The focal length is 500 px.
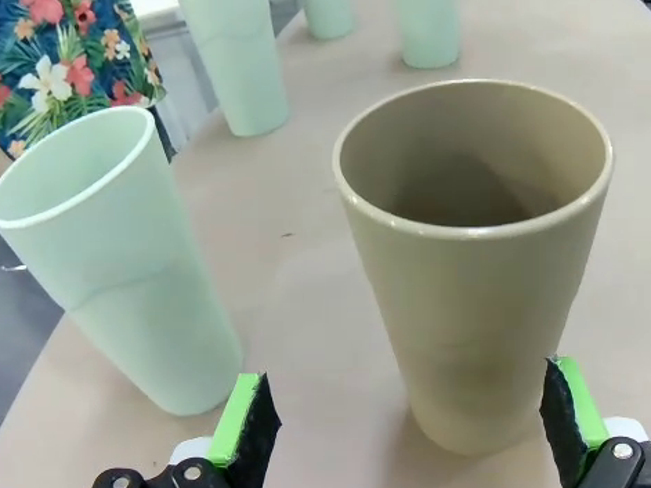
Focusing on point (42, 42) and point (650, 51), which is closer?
point (650, 51)

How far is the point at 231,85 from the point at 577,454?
0.459 m

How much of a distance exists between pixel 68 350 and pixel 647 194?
1.523 ft

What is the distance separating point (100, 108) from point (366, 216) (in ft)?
2.095

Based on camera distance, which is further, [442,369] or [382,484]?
[382,484]

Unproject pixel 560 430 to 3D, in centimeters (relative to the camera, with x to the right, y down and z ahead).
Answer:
(5.7, 4.7, 10.8)

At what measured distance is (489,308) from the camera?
138mm

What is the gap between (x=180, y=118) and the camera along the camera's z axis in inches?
91.16

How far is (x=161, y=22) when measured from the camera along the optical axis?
1.240 meters

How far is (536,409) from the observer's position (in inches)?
8.69

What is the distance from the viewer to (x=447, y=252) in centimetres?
12.4

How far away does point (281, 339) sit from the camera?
1.028 ft

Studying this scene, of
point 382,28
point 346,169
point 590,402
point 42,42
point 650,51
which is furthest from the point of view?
point 382,28

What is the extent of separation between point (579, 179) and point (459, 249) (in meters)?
0.069

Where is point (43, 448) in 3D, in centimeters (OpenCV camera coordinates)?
(-19.2, 13.7, 28.2)

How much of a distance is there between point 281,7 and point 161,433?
128.4cm

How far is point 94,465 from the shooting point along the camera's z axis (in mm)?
268

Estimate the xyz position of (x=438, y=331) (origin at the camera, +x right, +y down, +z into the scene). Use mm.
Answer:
(35, 27, 153)

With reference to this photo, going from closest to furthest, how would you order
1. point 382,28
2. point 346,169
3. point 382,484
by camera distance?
point 346,169 → point 382,484 → point 382,28

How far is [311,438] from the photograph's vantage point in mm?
259

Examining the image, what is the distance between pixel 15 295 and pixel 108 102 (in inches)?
68.83

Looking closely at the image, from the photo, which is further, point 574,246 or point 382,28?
point 382,28

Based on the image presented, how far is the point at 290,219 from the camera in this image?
1.313 ft
